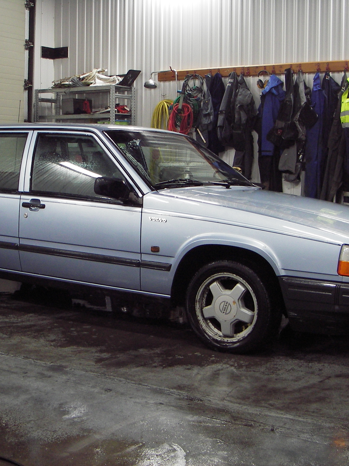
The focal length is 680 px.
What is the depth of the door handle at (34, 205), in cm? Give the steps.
Opposite edges: (21, 204), (45, 207)
Physical span: about 16.1 cm
Apparent span = sqrt((45 - 21)^2 + (207 - 204)^2) = 24 px
Depth = focal length * physical span / apparent span = 680 * 16.1 / 24 = 456.2 cm
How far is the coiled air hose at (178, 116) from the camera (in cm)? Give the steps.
Opposite edges: (185, 103), (177, 132)
Physical span: about 34.6 cm
Apparent span = sqrt((185 - 177)^2 + (132 - 103)^2) = 30 px
Depth = focal length * physical span / apparent span = 680 * 34.6 / 30 = 784.3 cm
